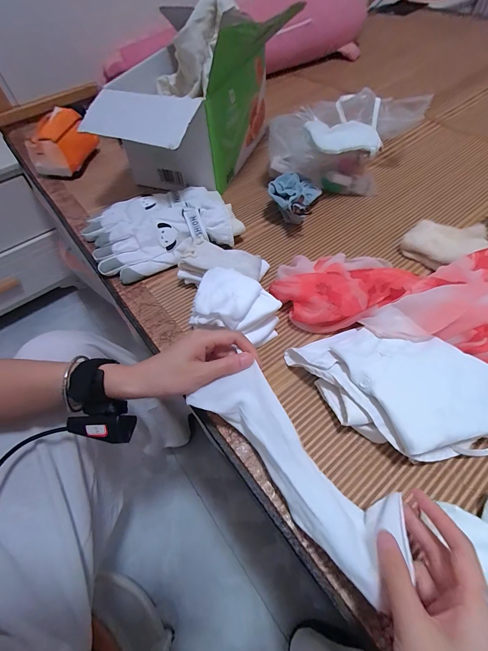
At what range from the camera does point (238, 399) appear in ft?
1.052

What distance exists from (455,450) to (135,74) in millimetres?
843

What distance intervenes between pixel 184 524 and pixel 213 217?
0.684m

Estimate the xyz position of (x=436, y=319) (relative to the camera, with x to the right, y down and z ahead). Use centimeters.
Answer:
(24.0, -0.8, 37.0)

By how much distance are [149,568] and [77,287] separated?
941mm

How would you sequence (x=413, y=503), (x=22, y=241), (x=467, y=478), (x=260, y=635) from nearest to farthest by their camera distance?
(x=413, y=503) → (x=467, y=478) → (x=260, y=635) → (x=22, y=241)

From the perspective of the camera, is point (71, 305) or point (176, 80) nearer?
point (176, 80)

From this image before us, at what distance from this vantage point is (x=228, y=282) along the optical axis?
1.277 ft

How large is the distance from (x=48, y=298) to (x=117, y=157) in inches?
23.95

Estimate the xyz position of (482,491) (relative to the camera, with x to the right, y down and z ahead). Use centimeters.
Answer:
(24.6, 17.1, 30.5)

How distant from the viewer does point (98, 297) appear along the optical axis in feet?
3.951

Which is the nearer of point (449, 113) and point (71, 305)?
point (449, 113)

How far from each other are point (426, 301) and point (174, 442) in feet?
2.042

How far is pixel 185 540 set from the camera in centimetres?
67.8

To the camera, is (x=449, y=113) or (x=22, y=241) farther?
(x=22, y=241)

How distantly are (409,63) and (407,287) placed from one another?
93.7 cm

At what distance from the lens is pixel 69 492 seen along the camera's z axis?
0.390 metres

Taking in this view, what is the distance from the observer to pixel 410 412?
306 millimetres

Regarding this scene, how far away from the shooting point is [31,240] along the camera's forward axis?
0.906m

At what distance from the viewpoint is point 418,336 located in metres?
0.361

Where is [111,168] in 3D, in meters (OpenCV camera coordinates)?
(-0.328, -0.388, 0.732)

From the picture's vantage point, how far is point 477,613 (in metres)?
0.190

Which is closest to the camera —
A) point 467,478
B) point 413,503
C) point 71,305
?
point 413,503
